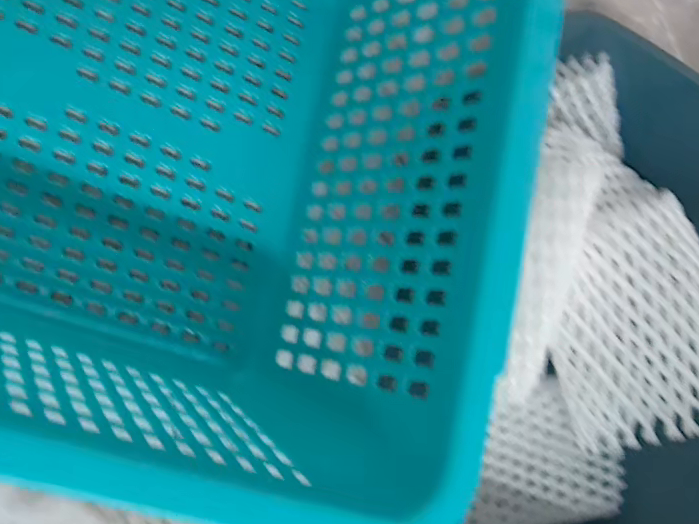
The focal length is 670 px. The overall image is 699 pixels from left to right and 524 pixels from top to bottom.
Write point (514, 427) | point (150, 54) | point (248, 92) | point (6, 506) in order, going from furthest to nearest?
point (514, 427) > point (248, 92) > point (150, 54) > point (6, 506)

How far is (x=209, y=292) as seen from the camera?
300 mm

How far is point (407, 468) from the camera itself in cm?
24.8

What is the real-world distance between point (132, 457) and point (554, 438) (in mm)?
248

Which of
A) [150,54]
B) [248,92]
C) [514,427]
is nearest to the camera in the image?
[150,54]

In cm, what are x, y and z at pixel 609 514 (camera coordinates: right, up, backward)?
(12.0, -11.6, -39.3)

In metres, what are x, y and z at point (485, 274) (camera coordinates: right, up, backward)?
(0.042, -0.003, -0.252)

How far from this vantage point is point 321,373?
0.286 metres

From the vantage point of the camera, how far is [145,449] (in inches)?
7.38

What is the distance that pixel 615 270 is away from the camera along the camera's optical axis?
0.352m

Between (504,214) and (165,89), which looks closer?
(504,214)

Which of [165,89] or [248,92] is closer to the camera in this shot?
[165,89]

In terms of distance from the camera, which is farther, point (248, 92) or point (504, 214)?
point (248, 92)

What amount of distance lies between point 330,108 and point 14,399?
0.657 ft

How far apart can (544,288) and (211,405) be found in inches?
5.66

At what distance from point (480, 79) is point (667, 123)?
16.8cm

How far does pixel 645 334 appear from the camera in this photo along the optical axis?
354 millimetres

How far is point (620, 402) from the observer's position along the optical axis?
0.358 meters

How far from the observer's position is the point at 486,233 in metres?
0.254

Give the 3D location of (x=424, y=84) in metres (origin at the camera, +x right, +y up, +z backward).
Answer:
(0.027, 0.069, -0.292)

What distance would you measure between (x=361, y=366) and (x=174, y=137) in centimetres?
12.2

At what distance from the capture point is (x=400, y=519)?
22.9cm

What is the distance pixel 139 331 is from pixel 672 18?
383 millimetres
